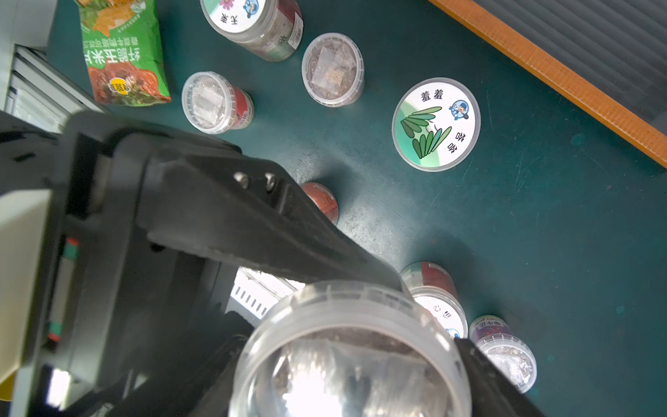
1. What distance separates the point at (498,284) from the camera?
~34.2 cm
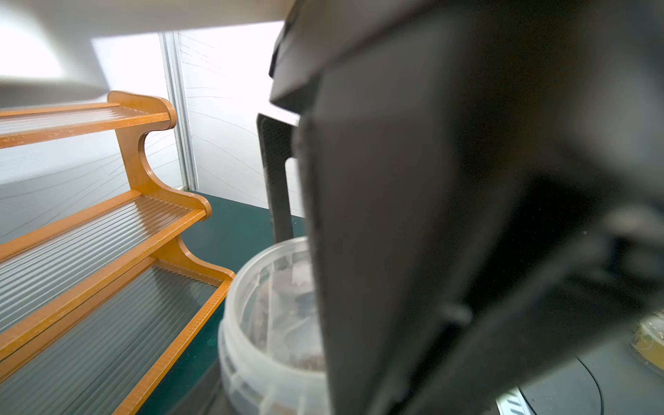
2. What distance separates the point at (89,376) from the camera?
~30.1 cm
